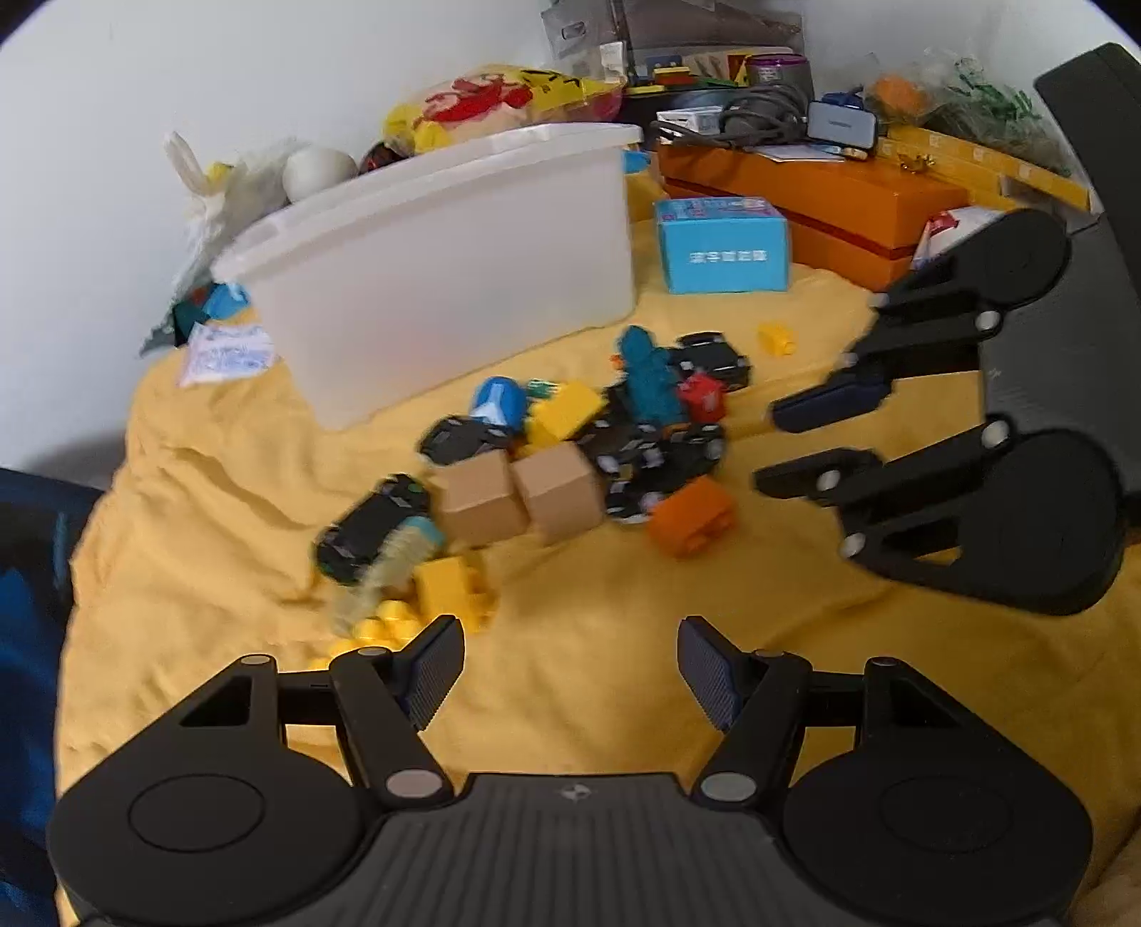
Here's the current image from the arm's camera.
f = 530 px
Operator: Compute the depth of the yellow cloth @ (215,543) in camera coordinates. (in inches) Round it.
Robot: The yellow cloth @ (215,543) sits about 10 inches away.
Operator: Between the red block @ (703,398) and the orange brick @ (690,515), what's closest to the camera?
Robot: the orange brick
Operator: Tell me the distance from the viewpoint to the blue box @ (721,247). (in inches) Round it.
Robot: The camera is 14 inches from the blue box @ (721,247).
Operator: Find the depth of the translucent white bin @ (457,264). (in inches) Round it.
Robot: Maybe 11 inches.
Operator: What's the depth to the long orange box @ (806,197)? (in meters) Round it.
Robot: The camera is 0.35 meters from the long orange box @ (806,197).
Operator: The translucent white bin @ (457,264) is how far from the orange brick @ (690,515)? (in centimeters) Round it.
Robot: Roughly 20 centimeters.
